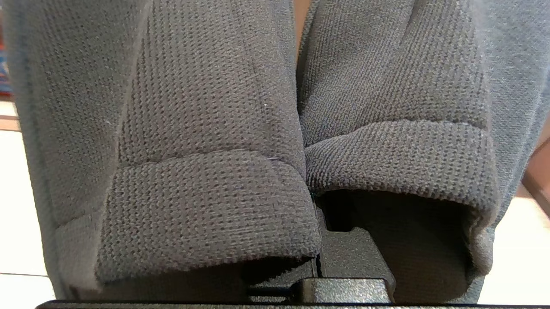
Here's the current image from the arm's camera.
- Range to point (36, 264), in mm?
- Point (36, 264) sits about 678 millimetres away.
